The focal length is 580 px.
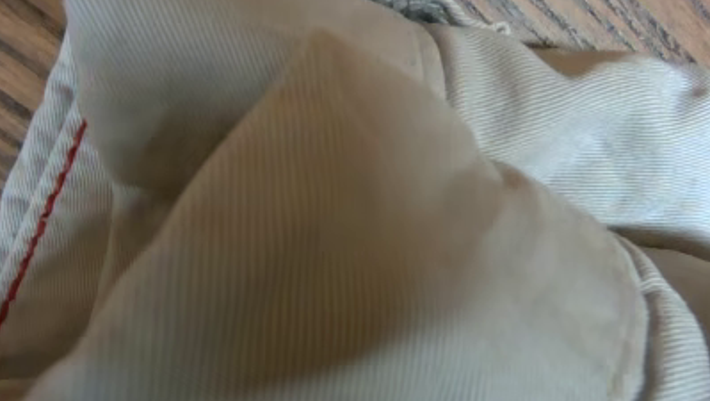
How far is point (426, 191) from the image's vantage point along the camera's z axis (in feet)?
0.207

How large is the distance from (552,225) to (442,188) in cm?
1.6

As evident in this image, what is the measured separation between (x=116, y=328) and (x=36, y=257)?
0.042 m

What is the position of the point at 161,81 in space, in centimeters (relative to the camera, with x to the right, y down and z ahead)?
(-2.2, -1.4, 6.9)

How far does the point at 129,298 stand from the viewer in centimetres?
5.7

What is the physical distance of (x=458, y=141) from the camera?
0.068 m

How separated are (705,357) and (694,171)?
31mm

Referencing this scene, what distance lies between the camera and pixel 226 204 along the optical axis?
5.9 cm

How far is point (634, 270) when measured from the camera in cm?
7.5

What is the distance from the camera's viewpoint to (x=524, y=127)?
8.3cm

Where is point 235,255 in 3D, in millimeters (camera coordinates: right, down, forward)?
(-12, 6, 58)

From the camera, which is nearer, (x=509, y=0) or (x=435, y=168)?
(x=435, y=168)

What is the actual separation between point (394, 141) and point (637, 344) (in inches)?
1.53

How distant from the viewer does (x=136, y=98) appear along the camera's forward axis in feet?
0.233

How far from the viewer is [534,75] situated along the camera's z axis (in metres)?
0.085

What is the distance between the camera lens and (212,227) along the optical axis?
0.058 m

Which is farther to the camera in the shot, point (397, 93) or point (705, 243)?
point (705, 243)

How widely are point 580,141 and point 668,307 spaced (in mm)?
27

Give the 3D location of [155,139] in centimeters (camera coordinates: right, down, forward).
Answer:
(-2.5, -0.7, 7.4)

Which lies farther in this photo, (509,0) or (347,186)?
(509,0)
